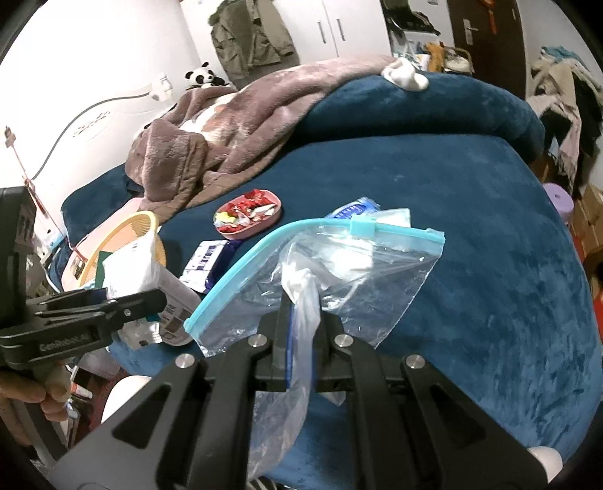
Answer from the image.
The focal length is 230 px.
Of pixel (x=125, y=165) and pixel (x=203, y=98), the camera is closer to pixel (x=125, y=165).
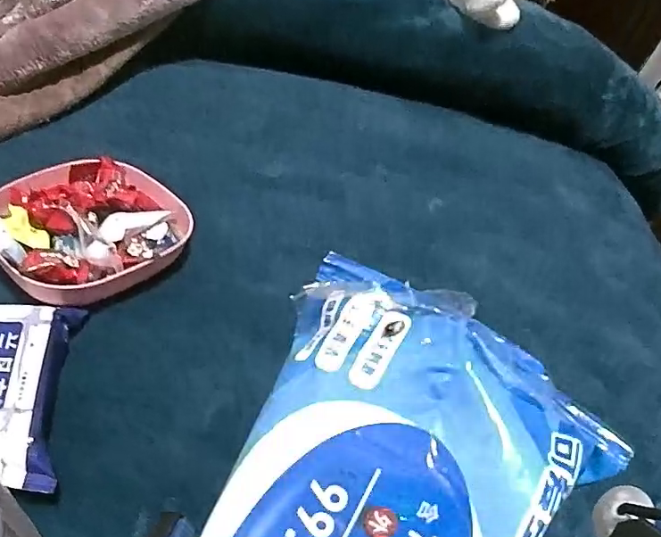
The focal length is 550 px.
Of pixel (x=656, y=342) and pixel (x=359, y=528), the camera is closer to pixel (x=359, y=528).
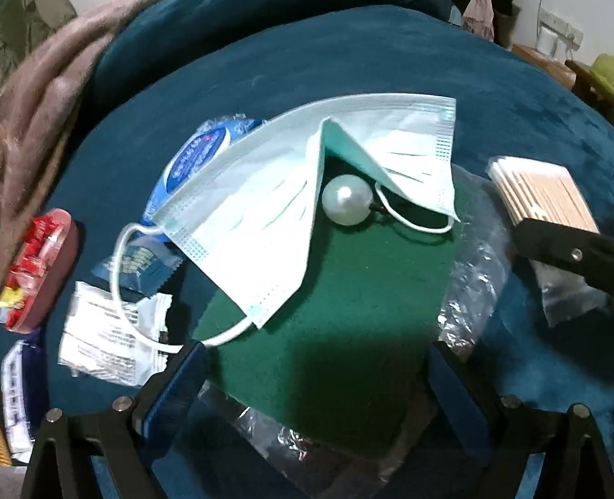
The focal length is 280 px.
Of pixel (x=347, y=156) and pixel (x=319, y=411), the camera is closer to pixel (x=319, y=411).
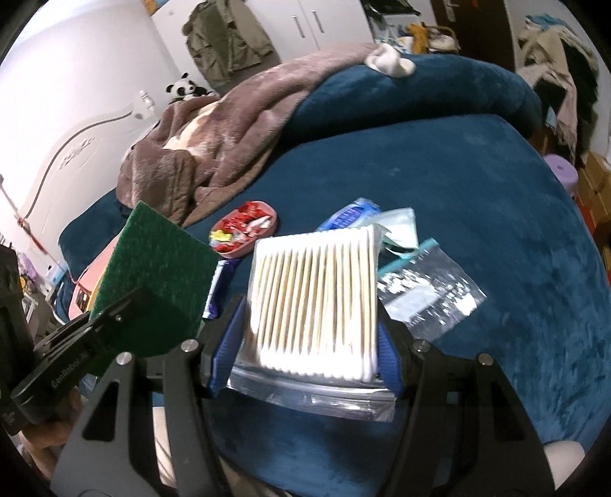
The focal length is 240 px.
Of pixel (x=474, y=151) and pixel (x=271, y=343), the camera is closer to pixel (x=271, y=343).
